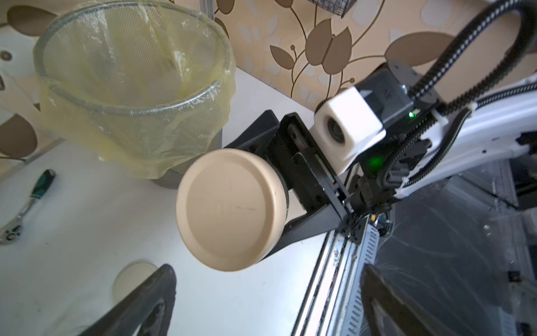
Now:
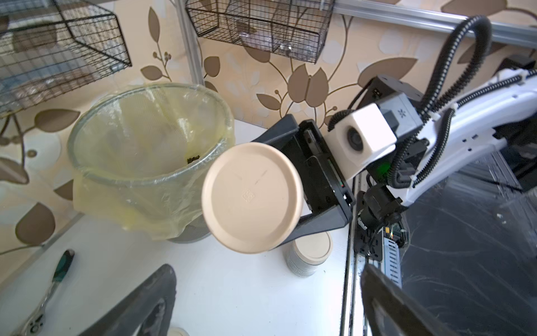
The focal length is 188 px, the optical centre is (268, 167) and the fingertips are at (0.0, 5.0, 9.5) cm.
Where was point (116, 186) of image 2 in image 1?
[86, 108]
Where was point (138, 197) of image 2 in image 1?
[112, 126]
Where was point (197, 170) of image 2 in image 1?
[181, 111]
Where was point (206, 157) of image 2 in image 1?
[194, 99]
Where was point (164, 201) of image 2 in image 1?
[141, 137]
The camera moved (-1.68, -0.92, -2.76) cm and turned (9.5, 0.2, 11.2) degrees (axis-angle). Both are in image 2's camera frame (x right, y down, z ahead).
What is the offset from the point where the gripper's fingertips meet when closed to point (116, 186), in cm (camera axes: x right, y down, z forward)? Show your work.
Same point in image 1: (86, 108)
Lens distortion: small
With the camera's turn undone = (86, 108) rotated by (-9.5, -0.2, -11.2) degrees = (84, 176)
Shift in x = 84 − 116 = -32 px
Pixels from centre = 84 − 268 = -184 px
Depth = (focal length × move right − pixels from centre × move ahead) / shift = (188 × (-1.68) − (-184) × (-2.76)) / (-32) = (-315.84 − 507.84) / (-32) = -823.68 / (-32) = 25.7 cm
Right of the camera ≈ -20.8 cm
Down from the camera ≈ 2.4 cm
From the fingertips = (right, down, depth) − fingertips = (-20.8, 2.4, 25.7) − (0.0, 5.0, 9.5) = (-20.8, -2.6, 16.2) cm
Between the fingers? no
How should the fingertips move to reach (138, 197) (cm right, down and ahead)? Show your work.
Same point in image 1: (112, 126)
Lens distortion: small
With the camera's turn undone = (112, 126) rotated by (-9.5, -0.2, -11.2) degrees = (110, 188)
Shift in x = 110 − 138 = -28 px
Pixels from centre = 110 − 268 = -158 px
Depth = (focal length × move right − pixels from centre × move ahead) / shift = (188 × (-1.68) − (-158) × (-2.76)) / (-28) = (-315.84 − 436.08) / (-28) = -751.92 / (-28) = 26.9 cm
Right of the camera ≈ -18.6 cm
Down from the camera ≈ 3.9 cm
From the fingertips = (right, down, depth) − fingertips = (-18.6, 3.9, 26.9) − (0.0, 5.0, 9.5) = (-18.6, -1.1, 17.4) cm
Between the fingers? no
